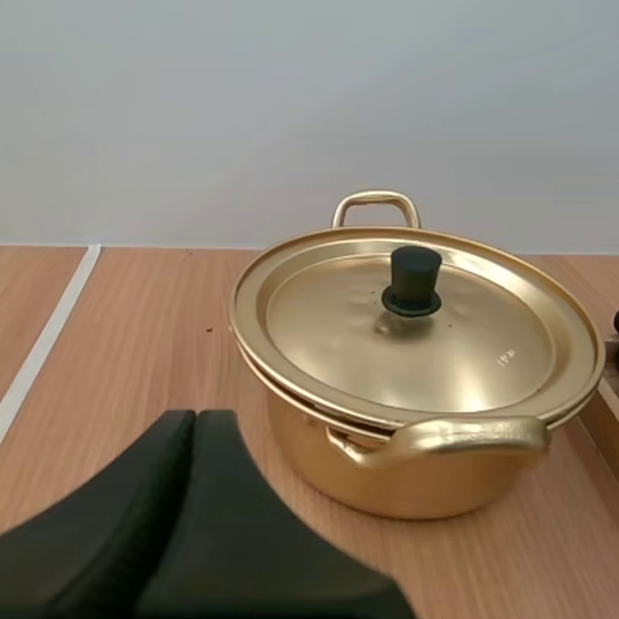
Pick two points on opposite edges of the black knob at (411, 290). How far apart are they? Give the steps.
Real size ≈ 3.3 cm
Edge pixels: (410, 317), (413, 246)
Apparent size = √((413 − 410)² + (317 − 246)²) = 71 px
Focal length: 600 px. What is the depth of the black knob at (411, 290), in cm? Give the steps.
Distance = focal length × real size ÷ apparent size = 600 × 3.3 ÷ 71 = 27.9 cm
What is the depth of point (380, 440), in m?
0.219
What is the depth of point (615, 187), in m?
0.465
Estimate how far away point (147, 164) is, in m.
0.464
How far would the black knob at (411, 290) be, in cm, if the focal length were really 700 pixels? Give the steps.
Distance = focal length × real size ÷ apparent size = 700 × 3.3 ÷ 71 = 32.5 cm
